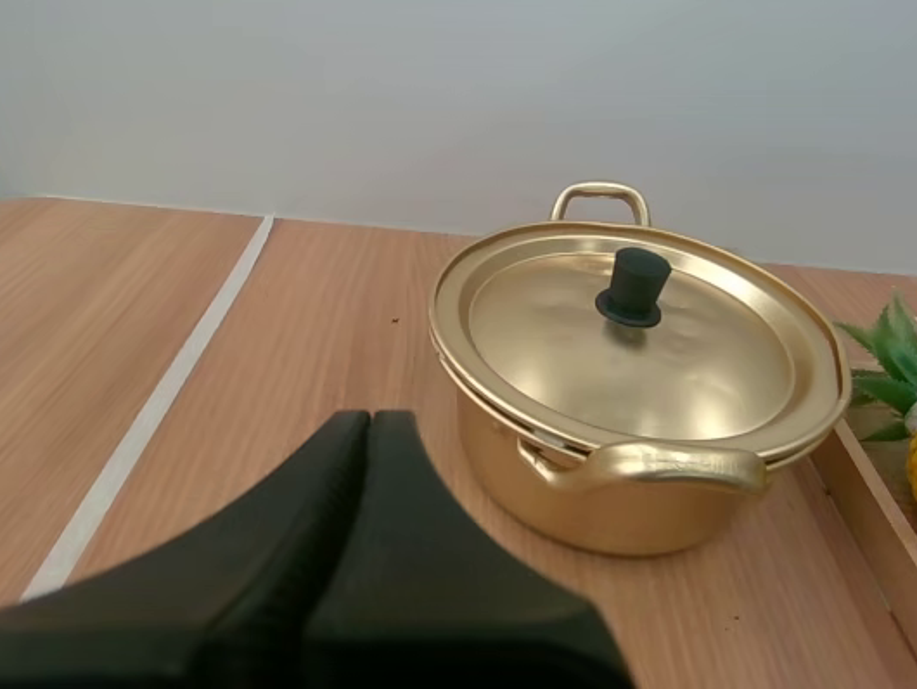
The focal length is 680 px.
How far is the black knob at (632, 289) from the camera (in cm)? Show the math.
Actual size ≈ 3.3 cm
Opposite edges: (624, 326), (642, 248)
Size in the image = √((642 − 624)² + (326 − 248)²) = 80 px
Distance = focal length × actual size / size in the image = 680 × 3.3 / 80 = 28.1 cm
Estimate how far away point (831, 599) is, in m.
0.257
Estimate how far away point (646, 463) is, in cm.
19.2
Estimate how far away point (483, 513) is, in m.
0.281
